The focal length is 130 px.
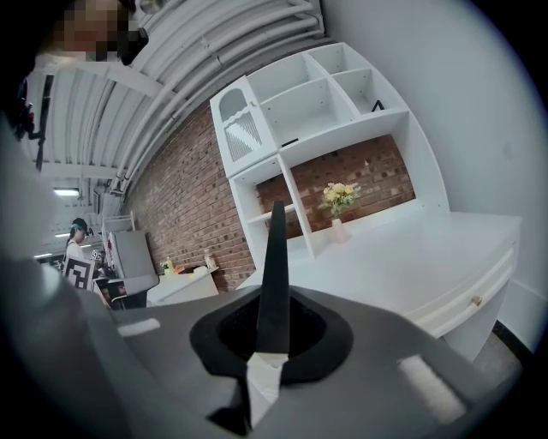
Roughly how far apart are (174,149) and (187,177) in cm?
54.2

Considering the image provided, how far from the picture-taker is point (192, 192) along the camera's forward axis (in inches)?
45.01

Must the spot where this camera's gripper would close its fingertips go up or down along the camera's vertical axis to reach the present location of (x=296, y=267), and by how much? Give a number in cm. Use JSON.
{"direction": "down", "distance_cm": 14.6}

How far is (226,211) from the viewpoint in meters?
1.020

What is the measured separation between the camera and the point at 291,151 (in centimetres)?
55.7

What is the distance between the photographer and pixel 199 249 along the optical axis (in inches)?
45.67

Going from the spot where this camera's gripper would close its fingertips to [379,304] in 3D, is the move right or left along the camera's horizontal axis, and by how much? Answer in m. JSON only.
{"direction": "right", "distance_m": 0.209}

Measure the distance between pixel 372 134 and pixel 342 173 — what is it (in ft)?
0.944

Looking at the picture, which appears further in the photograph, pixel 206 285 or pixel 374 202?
pixel 206 285

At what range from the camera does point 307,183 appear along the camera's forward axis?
0.800 meters

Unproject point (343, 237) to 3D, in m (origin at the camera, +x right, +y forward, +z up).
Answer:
(0.343, 0.585, -0.091)

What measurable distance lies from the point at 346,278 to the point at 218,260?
1061 mm

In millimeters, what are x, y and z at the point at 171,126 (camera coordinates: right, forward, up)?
(-1376, 1244, 1240)

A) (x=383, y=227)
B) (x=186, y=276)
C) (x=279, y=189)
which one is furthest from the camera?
(x=186, y=276)

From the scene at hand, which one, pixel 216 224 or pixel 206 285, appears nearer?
pixel 206 285

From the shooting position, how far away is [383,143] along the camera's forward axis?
620mm

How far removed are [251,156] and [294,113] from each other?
1.460 ft

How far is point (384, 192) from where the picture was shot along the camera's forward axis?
0.651m

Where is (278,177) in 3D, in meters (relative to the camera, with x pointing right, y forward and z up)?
(0.033, 0.856, 0.276)

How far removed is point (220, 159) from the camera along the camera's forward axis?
1.010 metres

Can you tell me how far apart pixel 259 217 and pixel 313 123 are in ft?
2.232

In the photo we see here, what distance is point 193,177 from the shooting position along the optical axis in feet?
3.710

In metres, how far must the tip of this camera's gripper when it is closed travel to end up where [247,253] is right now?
0.925

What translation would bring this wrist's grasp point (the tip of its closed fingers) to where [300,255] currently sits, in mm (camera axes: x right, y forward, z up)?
(141, 510, -132)

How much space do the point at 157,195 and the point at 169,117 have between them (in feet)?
3.358

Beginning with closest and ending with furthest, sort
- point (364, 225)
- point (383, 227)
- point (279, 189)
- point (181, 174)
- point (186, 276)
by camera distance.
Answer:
point (383, 227)
point (364, 225)
point (279, 189)
point (186, 276)
point (181, 174)

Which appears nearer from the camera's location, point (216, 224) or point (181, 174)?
point (216, 224)
